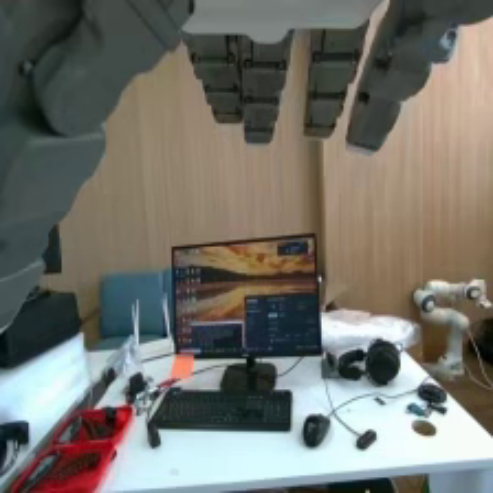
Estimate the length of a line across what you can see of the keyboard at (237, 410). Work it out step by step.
Real span ≈ 41.6 cm
Edge pixels: (159, 407), (289, 412)
Span in pixels = sqrt((289 - 159)^2 + (412 - 407)^2) = 130 px
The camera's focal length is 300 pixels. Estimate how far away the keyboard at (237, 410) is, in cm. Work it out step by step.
Distance from the camera = focal length * real span / span in pixels = 300 * 41.6 / 130 = 96.0 cm
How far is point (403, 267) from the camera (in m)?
2.481
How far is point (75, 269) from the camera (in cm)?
272.8
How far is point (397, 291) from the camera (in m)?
2.486
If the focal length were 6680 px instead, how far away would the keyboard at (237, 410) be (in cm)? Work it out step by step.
Distance from the camera = focal length * real span / span in pixels = 6680 * 41.6 / 130 = 2137.6 cm
